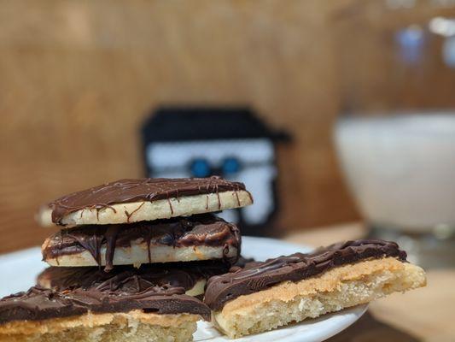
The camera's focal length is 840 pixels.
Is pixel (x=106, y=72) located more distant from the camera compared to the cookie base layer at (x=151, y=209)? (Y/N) Y
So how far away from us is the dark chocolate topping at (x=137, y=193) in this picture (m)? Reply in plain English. The dark chocolate topping at (x=137, y=193) sits about 0.264 m away.
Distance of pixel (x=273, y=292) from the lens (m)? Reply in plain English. Its depth is about 0.258 m.
